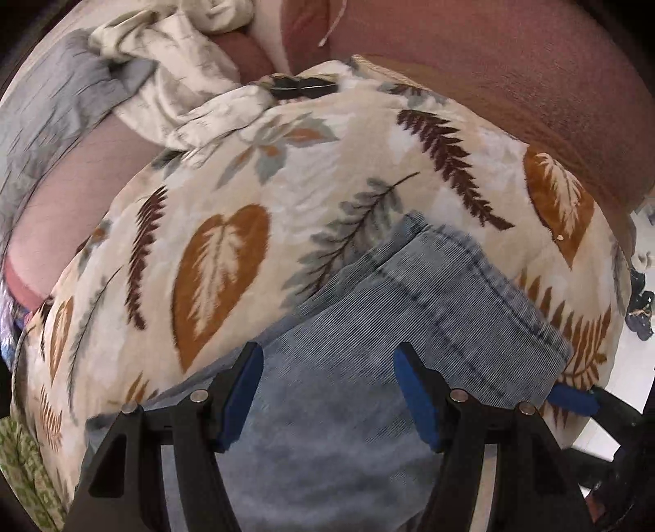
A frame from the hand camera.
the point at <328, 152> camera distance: 27.2 centimeters
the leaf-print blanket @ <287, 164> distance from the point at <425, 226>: 18.0 centimeters
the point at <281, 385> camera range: 16.3 centimeters
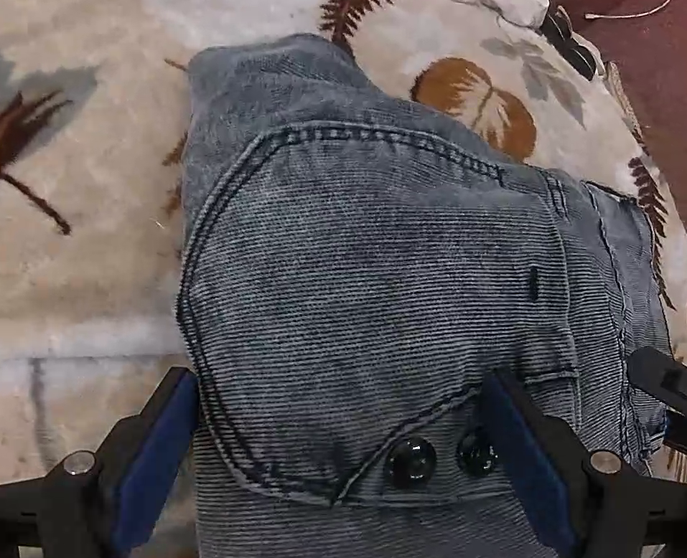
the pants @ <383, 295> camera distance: 11.2 centimeters
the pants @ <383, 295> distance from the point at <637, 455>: 14.4 centimeters
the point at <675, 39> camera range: 50.9 centimeters
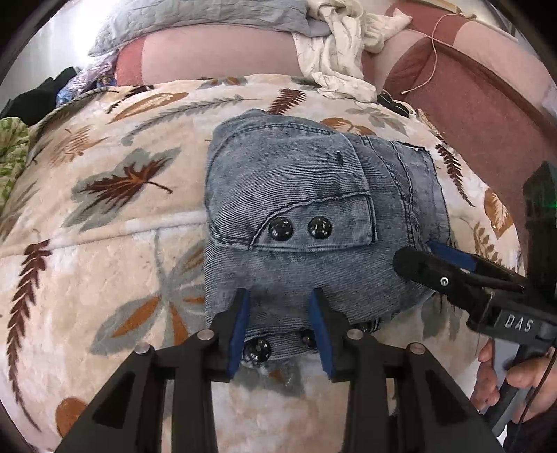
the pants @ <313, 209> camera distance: 12.7 centimeters
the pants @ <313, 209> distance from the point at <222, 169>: 7.6 centimeters
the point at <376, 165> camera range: 14.3 centimeters
